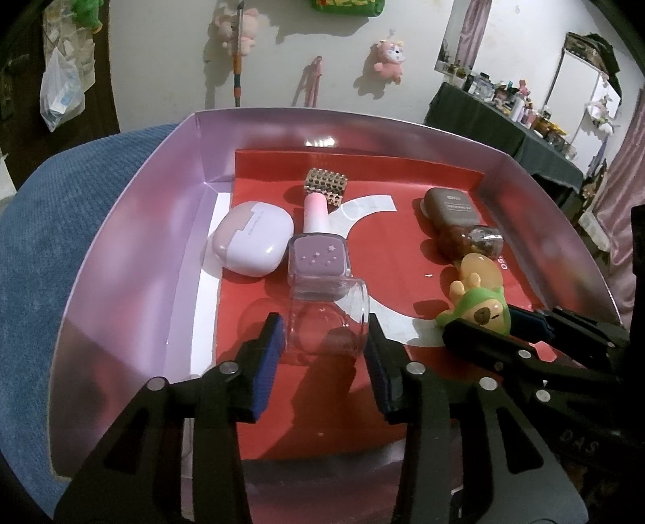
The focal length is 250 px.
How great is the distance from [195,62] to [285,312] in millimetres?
1285

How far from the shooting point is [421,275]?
16.5 cm

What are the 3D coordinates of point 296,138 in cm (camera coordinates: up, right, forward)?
(9.5, -1.9, 18.2)

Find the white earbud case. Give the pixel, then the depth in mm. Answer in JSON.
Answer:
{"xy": [252, 244], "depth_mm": 133}

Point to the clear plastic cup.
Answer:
(328, 319)

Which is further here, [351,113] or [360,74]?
[360,74]

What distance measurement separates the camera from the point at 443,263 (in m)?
0.175

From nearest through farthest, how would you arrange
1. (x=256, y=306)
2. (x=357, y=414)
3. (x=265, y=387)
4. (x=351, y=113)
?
1. (x=265, y=387)
2. (x=357, y=414)
3. (x=256, y=306)
4. (x=351, y=113)

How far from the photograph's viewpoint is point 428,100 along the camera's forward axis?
3.920ft

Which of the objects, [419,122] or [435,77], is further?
[419,122]

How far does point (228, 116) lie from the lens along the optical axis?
157 mm

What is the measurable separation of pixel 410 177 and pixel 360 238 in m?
0.095

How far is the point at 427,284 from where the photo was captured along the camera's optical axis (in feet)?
0.527

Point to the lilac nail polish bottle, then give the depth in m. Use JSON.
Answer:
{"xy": [319, 261], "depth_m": 0.137}

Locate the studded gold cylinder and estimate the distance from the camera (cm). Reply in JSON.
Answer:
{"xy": [325, 185], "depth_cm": 17.6}

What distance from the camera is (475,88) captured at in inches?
38.27

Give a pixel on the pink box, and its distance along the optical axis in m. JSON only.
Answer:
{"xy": [134, 226], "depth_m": 0.093}

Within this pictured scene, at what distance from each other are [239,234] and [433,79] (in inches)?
62.11

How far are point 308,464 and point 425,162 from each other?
0.805 ft

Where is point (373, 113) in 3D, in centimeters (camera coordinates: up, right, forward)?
(82.6, 30.8, 123.3)

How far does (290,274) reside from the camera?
0.134m

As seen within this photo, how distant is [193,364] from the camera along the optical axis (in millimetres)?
107
